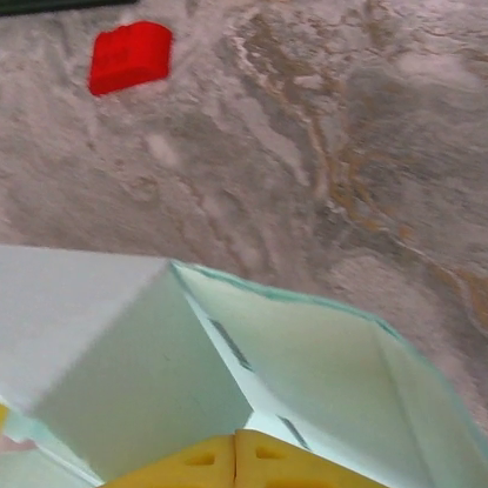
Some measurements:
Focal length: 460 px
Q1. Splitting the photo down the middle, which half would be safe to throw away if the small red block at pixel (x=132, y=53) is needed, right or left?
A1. Right

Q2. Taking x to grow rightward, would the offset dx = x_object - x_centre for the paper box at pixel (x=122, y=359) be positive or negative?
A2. Negative

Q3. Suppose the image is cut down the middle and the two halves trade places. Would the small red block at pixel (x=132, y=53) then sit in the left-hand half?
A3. No

